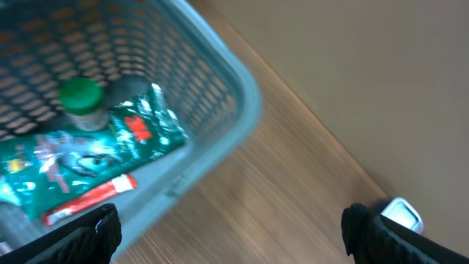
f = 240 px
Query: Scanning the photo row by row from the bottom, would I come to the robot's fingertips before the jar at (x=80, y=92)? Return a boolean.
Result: true
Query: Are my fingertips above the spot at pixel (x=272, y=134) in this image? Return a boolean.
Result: false
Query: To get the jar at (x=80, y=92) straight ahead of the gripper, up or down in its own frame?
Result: down
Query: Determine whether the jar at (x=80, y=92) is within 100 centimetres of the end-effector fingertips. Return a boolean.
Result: true
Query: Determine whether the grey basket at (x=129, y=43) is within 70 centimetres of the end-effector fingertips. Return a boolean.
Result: true
